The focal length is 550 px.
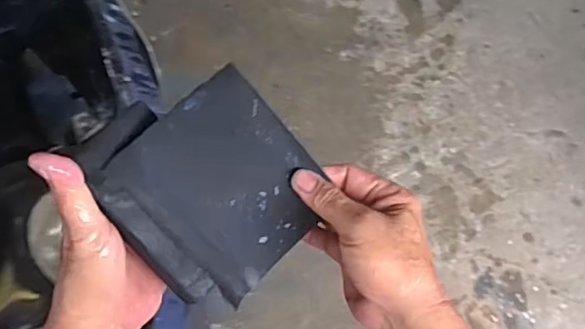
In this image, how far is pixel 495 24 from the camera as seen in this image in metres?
2.211

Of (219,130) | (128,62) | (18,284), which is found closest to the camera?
(219,130)

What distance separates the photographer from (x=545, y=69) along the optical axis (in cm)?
208.2

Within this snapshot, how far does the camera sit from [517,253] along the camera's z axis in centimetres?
165.2

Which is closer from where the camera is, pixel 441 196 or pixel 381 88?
pixel 441 196

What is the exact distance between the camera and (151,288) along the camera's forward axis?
410 millimetres

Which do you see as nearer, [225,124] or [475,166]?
[225,124]

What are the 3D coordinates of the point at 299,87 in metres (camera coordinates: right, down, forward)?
(0.026, -0.278, 1.984)

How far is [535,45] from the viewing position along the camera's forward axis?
215.1 centimetres

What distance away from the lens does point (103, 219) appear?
0.360 meters

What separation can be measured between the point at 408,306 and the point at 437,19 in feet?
6.699

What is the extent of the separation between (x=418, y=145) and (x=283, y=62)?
58.5cm

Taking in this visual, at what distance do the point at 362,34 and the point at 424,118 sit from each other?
444 mm

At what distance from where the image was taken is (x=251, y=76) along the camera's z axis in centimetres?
199.2

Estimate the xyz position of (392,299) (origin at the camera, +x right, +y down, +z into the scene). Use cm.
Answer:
(6.5, 8.7, 35.6)

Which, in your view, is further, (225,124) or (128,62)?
(128,62)

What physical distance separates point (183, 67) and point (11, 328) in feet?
5.417

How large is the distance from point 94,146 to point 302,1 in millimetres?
1944

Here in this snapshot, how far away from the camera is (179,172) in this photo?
38.3 centimetres

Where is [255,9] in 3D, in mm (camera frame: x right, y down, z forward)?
(-141, -595, 2126)

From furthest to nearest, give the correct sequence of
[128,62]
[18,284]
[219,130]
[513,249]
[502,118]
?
1. [502,118]
2. [513,249]
3. [128,62]
4. [18,284]
5. [219,130]

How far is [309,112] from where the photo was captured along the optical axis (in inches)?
75.29

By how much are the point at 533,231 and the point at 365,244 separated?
1.515 metres
